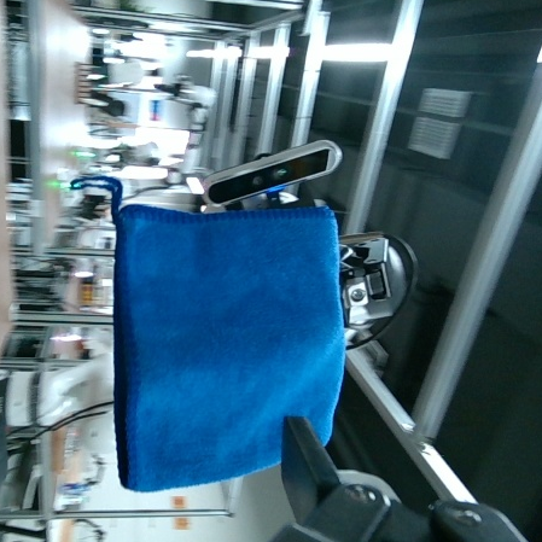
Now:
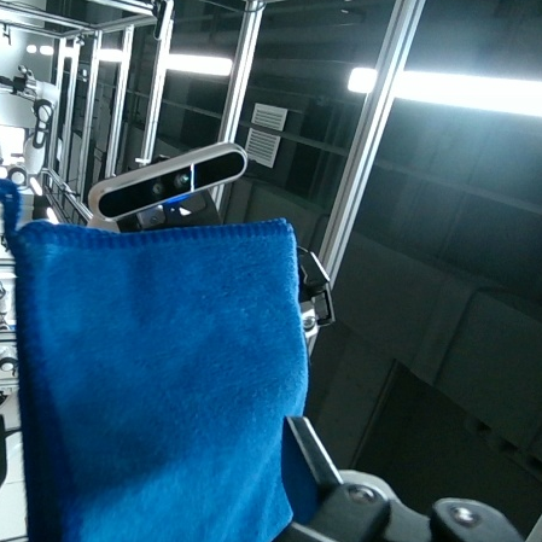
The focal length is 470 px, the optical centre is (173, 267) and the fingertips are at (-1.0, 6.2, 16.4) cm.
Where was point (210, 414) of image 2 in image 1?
[242, 342]
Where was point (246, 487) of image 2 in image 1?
[272, 402]
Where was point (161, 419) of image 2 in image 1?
[202, 337]
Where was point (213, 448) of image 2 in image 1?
[239, 363]
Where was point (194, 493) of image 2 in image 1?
[223, 390]
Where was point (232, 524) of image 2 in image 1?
[260, 427]
